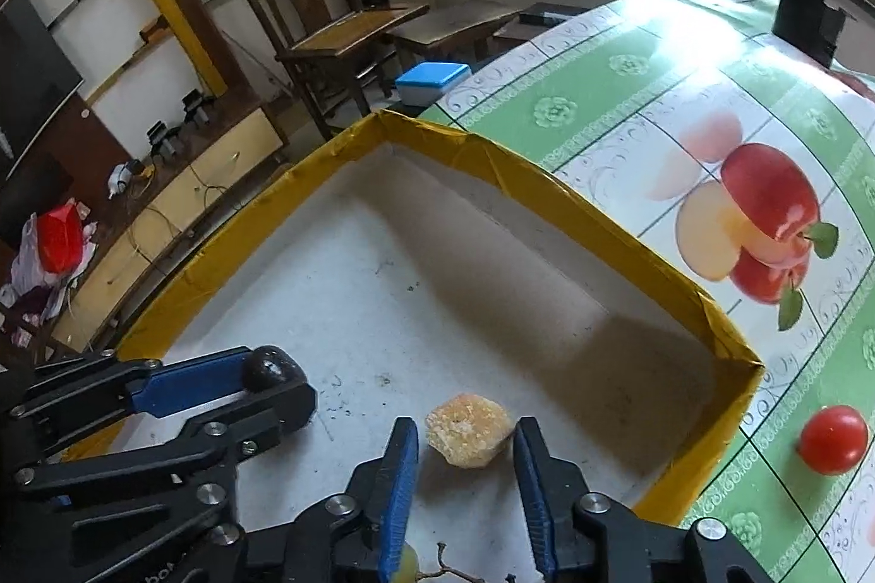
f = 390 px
how wide would u say the beige fruit chunk at (467,429) is
I need it in millimeters. Answer: approximately 23mm
If you stretched a string from the beige fruit chunk at (467,429) straight to the green grape at (404,580), how long would it be in millimeters? Answer: approximately 53mm
Need depth of the beige fruit chunk at (467,429) from the camera. I need it in millimeters. Answer: approximately 116mm
